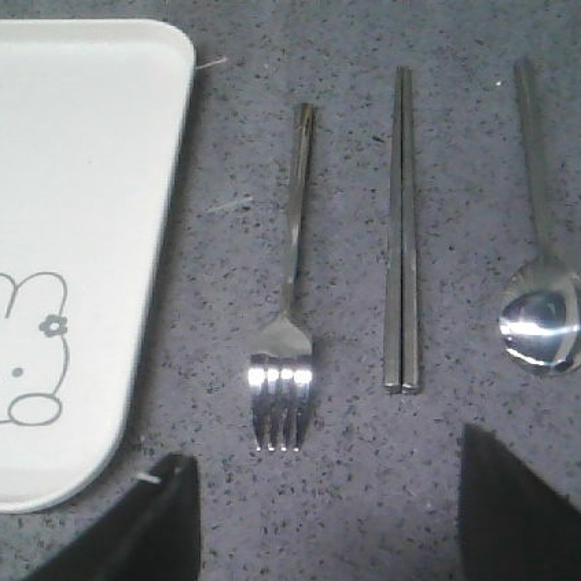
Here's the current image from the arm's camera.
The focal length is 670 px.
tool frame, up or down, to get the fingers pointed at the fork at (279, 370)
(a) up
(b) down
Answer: b
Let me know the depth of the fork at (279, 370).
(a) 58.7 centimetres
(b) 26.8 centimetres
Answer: b
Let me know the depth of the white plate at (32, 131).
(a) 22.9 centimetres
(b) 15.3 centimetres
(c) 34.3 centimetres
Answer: c
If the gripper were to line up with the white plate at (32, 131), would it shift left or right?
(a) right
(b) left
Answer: b
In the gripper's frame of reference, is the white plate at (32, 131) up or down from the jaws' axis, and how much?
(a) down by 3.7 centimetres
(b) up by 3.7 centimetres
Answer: b
